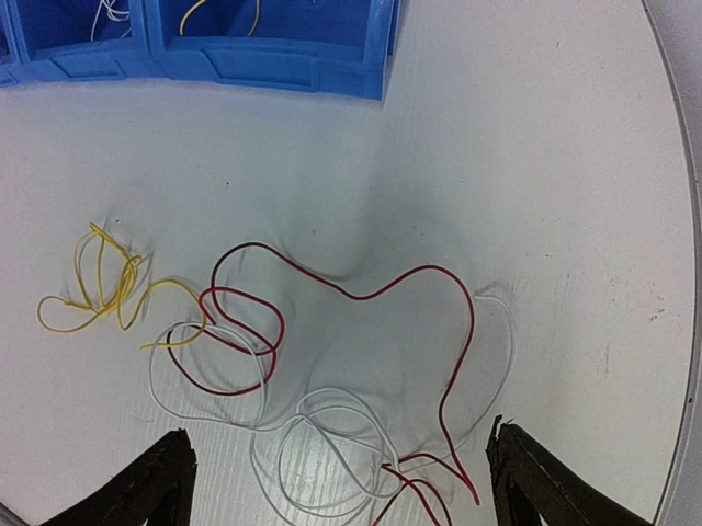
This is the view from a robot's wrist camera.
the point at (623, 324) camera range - 8.1in
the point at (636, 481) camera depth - 7.2in
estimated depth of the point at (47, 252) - 9.0in
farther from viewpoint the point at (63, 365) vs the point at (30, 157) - The point at (30, 157)
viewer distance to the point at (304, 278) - 8.7in
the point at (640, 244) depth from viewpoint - 8.5in
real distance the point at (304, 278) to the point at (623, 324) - 8.5in
